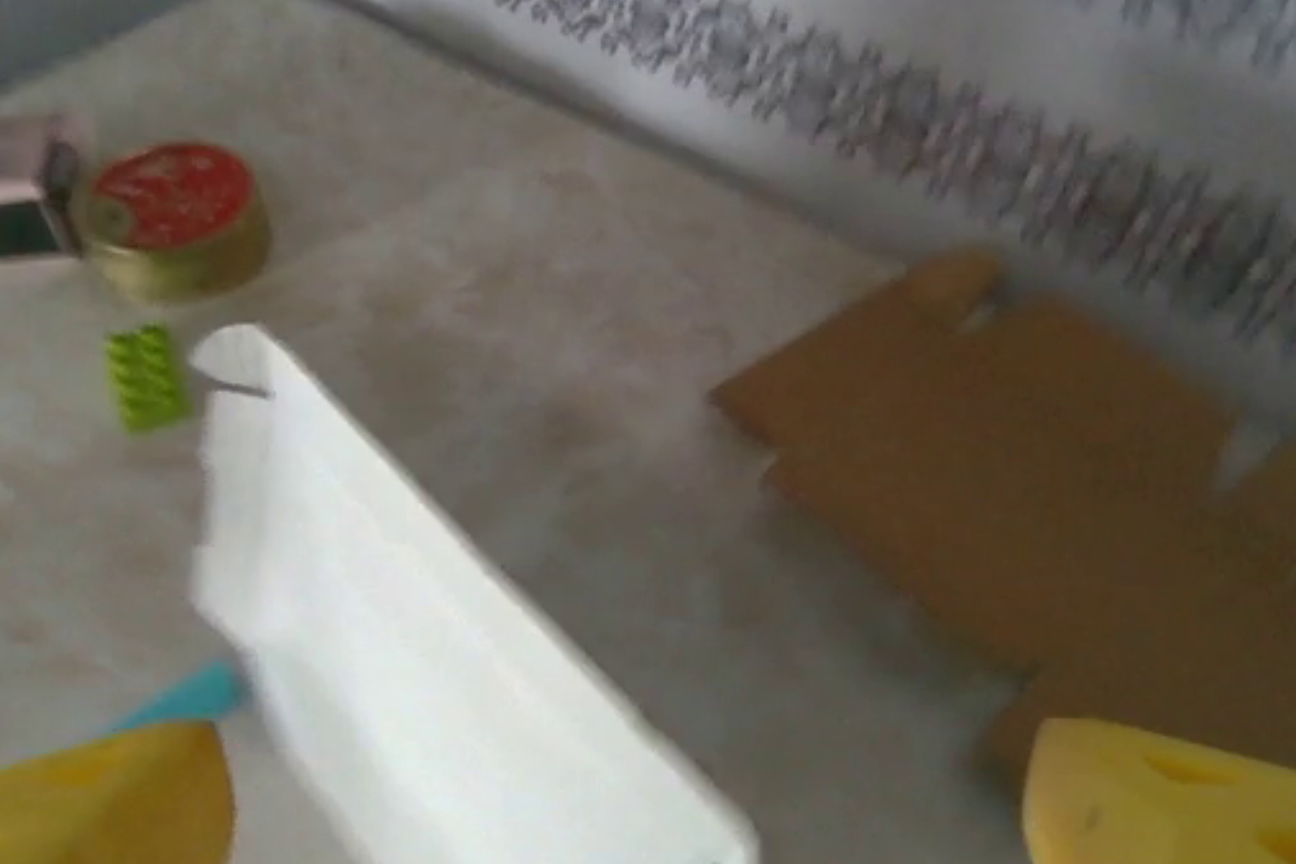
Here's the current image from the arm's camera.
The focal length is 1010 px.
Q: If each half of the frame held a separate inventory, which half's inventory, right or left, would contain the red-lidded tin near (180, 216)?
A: left
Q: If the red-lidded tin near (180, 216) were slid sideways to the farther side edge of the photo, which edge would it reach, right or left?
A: right
